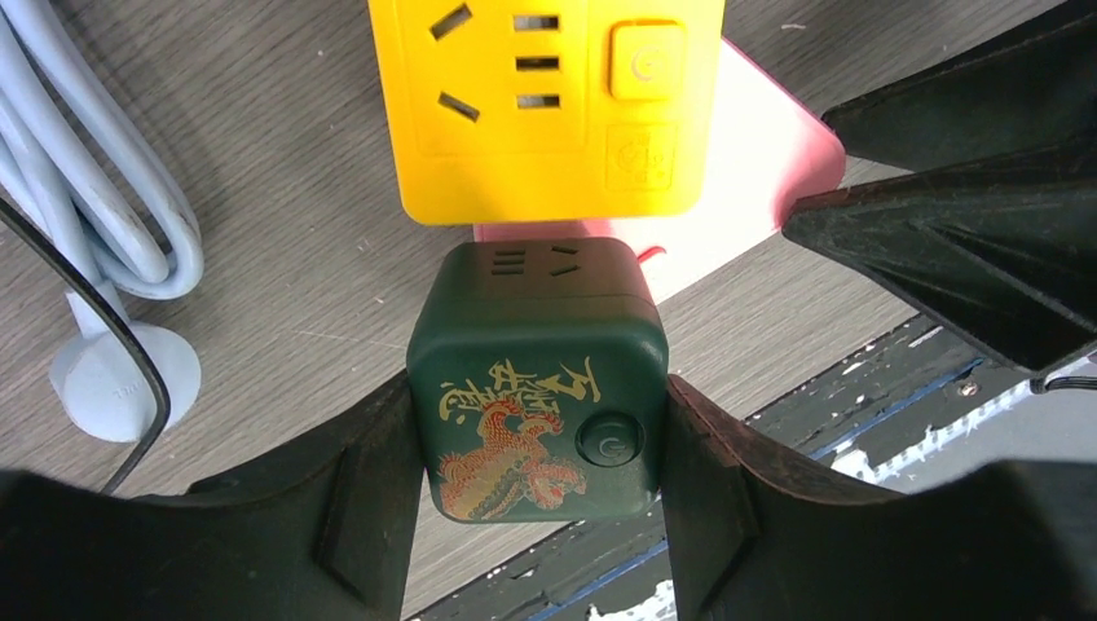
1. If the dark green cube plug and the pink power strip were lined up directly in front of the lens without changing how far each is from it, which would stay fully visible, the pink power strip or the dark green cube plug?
the dark green cube plug
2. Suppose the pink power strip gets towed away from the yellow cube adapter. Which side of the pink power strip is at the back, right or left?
left
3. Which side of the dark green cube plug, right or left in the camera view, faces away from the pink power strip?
left
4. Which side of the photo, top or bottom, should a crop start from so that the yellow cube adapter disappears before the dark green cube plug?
top
